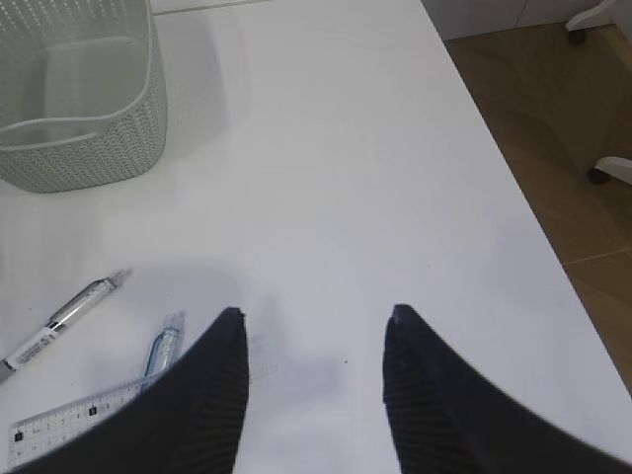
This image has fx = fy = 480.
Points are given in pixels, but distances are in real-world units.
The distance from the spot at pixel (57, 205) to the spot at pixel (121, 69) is 16 centimeters.
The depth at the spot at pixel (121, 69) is 48 centimeters.
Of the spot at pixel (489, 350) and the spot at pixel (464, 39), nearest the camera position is the spot at pixel (489, 350).
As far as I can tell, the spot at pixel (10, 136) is 32 centimeters from the camera.
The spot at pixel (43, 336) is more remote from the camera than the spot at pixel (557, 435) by 27 centimeters.
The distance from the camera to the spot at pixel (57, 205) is 40 centimeters.
